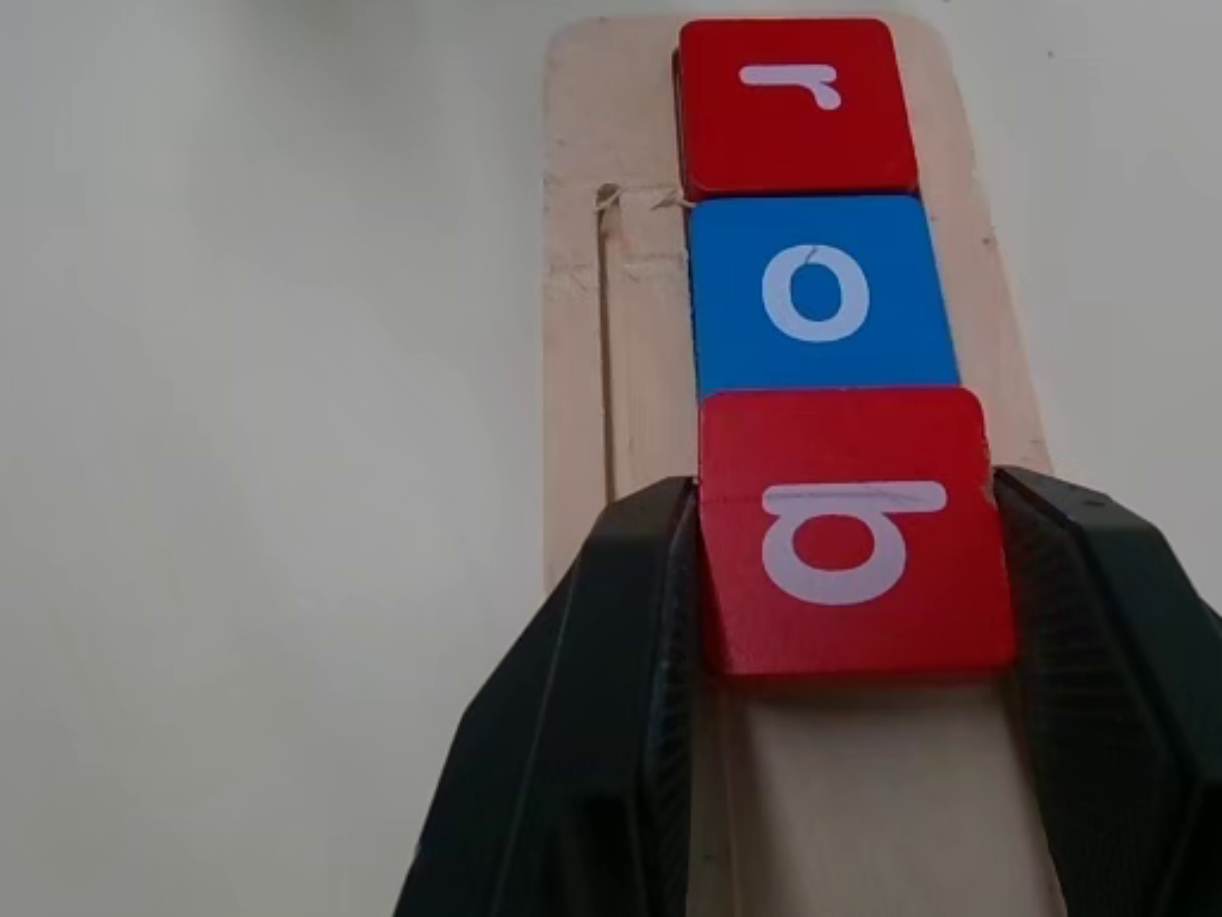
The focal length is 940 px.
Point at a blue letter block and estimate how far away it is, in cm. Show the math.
Position in the image: (818, 291)
Edges: (695, 300), (940, 286)
Apparent size = √((940 - 695)² + (300 - 286)²) = 245 px
Actual size ≈ 3.0 cm
Distance = focal length · actual size / apparent size = 940 · 3.0 / 245 = 11.5 cm
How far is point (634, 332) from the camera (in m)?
0.12
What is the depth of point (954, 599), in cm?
8.9
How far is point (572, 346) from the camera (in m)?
0.12
